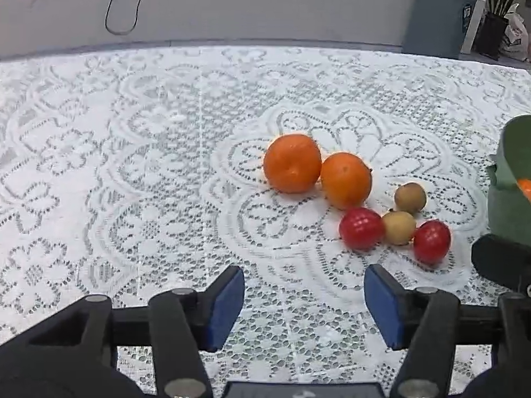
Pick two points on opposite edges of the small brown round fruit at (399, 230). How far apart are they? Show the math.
Actual size ≈ 2.5 cm
Endpoints: (398, 211), (401, 244)
Apparent size = √((401 − 398)² + (244 − 211)²) = 33 px
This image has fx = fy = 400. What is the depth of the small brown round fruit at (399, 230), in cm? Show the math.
Depth = focal length × actual size ÷ apparent size = 400 × 2.5 ÷ 33 = 30.3 cm
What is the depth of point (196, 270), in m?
0.257
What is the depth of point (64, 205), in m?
0.278
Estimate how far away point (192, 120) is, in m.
0.386
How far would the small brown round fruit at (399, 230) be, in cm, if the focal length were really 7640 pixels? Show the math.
Depth = focal length × actual size ÷ apparent size = 7640 × 2.5 ÷ 33 = 578.8 cm
